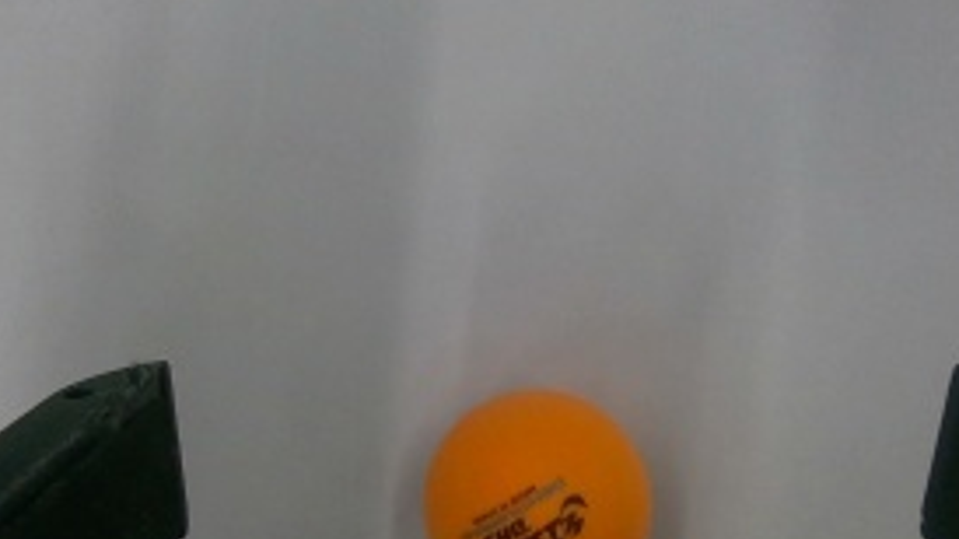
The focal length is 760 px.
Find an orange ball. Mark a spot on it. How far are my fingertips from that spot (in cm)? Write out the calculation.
Where the fingertips would meet: pixel (551, 390), depth: about 11.4 cm
Orange ball: pixel (533, 488), depth: about 12.0 cm
Ahead = object depth - fingertip depth = 12.0 - 11.4 = 0.6 cm
Right of the fingertips: about -0.2 cm
Down from the fingertips: about 1.6 cm
Total distance = sqrt(ahead^2 + right^2 + down^2) = sqrt(0.6^2 + (-0.2)^2 + 1.6^2) = 1.7 cm
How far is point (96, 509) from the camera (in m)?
0.071
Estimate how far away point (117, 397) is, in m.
0.078
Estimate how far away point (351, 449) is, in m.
0.166
